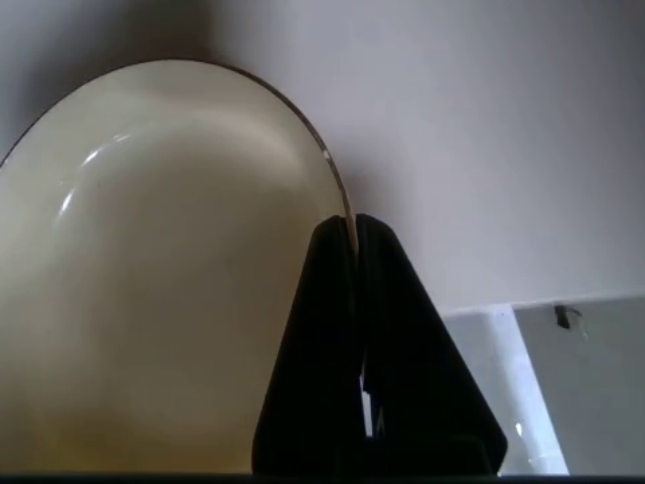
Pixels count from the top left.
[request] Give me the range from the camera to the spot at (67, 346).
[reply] 18 cm
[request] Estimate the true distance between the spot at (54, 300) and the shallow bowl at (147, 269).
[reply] 4 cm
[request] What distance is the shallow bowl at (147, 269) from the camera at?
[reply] 18 cm
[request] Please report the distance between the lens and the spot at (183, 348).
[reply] 18 cm
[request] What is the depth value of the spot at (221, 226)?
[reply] 18 cm
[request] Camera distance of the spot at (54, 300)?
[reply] 18 cm
